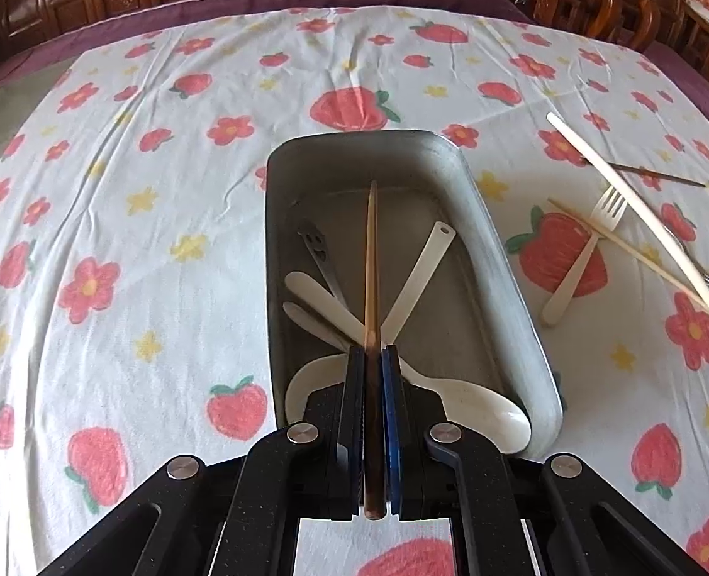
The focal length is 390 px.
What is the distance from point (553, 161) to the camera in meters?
0.312

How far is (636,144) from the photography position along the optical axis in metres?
0.342

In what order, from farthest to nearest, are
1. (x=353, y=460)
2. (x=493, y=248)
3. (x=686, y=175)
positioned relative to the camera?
(x=686, y=175) > (x=493, y=248) > (x=353, y=460)

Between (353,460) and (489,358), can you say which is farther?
(489,358)

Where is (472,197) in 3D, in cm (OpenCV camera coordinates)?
(7.0, -5.4, 21.8)

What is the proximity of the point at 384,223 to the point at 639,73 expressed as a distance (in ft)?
2.006

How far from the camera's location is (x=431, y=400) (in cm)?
9.5

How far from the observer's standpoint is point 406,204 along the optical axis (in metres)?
0.275

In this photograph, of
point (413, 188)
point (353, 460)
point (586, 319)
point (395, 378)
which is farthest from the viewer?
point (413, 188)

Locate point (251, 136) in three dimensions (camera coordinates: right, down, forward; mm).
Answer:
(-93, -132, 316)

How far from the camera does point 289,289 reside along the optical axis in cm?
21.1

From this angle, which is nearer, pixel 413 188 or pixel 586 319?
pixel 586 319

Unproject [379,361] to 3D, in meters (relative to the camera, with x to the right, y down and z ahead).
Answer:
(0.008, 0.023, 0.121)

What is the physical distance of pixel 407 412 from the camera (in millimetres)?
90

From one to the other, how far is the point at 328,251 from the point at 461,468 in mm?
194

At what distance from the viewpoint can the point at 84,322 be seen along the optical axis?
222 millimetres

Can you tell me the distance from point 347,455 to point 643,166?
0.434 metres

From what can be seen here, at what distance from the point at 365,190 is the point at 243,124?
0.144 m

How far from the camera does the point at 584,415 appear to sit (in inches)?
7.78

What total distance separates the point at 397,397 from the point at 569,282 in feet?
0.672

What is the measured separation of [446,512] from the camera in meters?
0.068

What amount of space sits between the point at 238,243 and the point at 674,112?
64.5 centimetres
